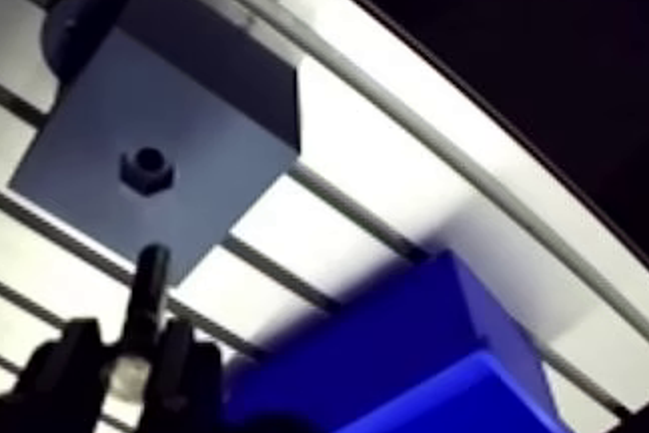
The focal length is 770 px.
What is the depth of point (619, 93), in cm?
126.4
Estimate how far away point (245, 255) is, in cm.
36.9
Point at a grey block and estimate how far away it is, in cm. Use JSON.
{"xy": [173, 83], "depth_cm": 23.5}
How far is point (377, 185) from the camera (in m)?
0.338
